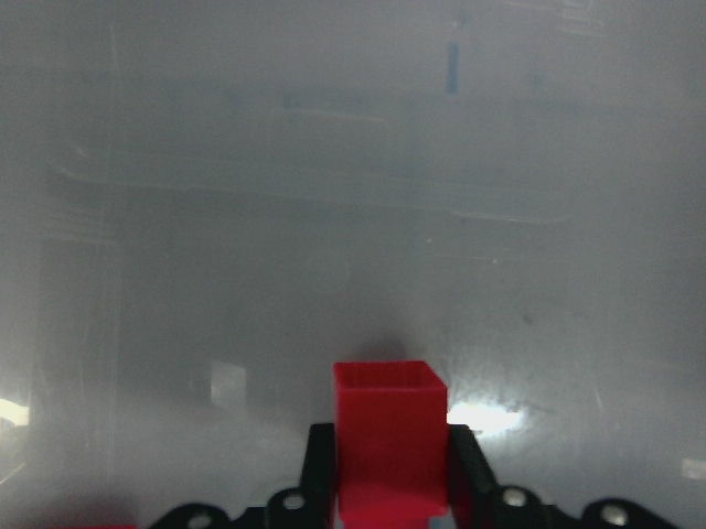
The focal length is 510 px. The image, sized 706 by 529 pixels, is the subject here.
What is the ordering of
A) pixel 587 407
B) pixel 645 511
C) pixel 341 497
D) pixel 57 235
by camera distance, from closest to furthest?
pixel 645 511, pixel 341 497, pixel 57 235, pixel 587 407

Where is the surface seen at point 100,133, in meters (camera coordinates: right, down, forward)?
(-0.083, -0.042, 0.165)

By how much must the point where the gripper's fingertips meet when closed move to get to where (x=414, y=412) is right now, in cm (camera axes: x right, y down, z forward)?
(0.4, -1.7, -1.9)

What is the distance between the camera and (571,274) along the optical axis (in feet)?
0.599

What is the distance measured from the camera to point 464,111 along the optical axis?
0.578ft

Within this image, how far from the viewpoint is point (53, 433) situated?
167 millimetres

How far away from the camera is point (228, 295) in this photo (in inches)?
6.73

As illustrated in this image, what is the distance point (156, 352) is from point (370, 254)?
0.079 meters

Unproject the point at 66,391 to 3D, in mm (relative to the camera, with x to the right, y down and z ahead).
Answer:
(-95, 42, 167)

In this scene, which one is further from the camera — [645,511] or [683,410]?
[683,410]

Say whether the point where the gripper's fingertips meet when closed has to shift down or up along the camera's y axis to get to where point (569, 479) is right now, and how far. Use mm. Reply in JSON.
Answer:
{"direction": "down", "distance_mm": 20}

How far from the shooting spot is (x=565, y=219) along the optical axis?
18.1 cm

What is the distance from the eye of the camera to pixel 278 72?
0.169 metres

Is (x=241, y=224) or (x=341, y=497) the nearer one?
(x=341, y=497)

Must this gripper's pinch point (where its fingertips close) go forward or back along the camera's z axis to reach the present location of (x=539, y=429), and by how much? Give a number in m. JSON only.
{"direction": "forward", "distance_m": 0.023}

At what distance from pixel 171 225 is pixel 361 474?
0.098m

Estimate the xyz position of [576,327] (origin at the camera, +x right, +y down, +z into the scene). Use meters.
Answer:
(0.079, 0.023, 0.184)

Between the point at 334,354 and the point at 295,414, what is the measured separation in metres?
0.025

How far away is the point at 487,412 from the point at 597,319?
5.2 centimetres

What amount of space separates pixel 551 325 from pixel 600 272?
2.6cm

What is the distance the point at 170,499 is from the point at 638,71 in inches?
8.70

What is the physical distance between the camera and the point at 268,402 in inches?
6.84

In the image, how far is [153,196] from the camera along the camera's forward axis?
6.59 inches

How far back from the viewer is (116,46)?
0.164 m

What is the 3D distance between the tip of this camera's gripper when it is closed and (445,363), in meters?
0.036

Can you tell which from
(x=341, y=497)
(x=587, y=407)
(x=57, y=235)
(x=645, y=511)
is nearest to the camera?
(x=645, y=511)

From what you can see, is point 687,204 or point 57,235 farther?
point 687,204
